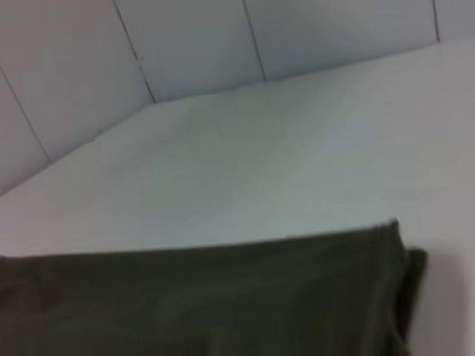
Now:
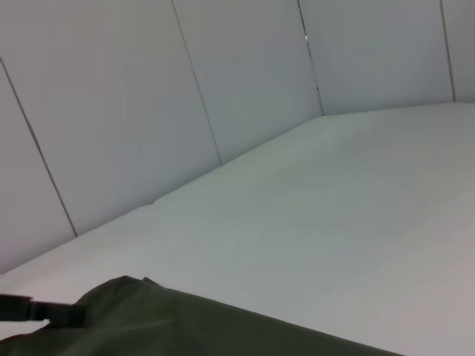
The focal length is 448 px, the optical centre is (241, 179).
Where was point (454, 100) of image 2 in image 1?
[264, 79]
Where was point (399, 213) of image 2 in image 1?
[214, 185]
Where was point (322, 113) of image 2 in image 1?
[153, 101]
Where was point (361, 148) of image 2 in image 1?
[187, 131]
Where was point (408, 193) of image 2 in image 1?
[223, 167]
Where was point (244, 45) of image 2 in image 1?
[57, 36]
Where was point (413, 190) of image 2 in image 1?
[227, 163]
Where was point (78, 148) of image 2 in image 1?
out of view
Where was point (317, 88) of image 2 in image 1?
[144, 76]
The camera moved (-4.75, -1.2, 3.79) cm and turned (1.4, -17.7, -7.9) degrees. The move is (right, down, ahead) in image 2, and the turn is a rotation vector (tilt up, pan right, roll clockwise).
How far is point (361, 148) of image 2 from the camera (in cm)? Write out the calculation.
In image 1: (187, 131)
Lens distortion: small
Without the rotation = (187, 131) rotated by (-1.4, 17.7, 7.9) degrees = (333, 144)
Shift in x = 333 − 361 = -28 px
Pixels from centre = 333 − 241 = 92 px
Depth = (focal length × move right − pixels from centre × move ahead) / shift = (448 × (-4.75) − 92 × 3.79) / (-28) = (-2128 − 348.68) / (-28) = -2476.68 / (-28) = 88.5 cm
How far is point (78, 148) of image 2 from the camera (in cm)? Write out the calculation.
In image 1: out of view, so can't triangulate
Estimated depth ≈ 87.2 cm
